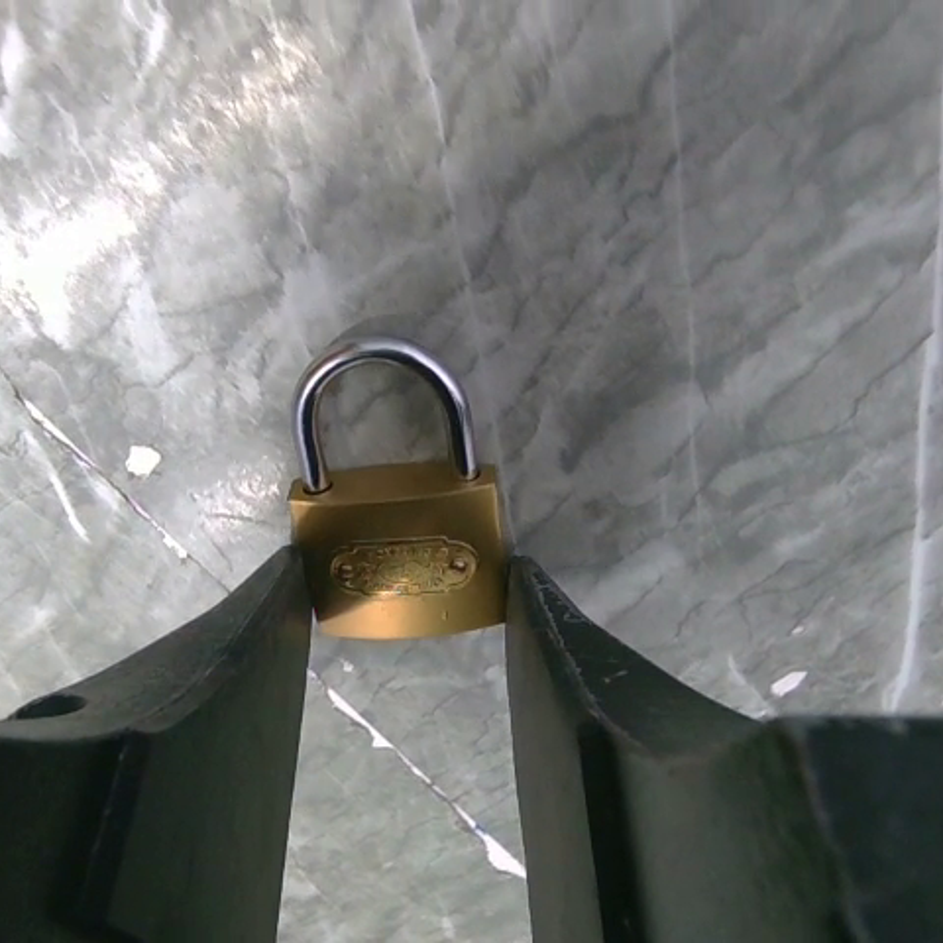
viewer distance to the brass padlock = 135mm
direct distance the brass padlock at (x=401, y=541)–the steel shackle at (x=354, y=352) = 33mm
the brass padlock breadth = 36mm
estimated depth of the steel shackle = 126mm
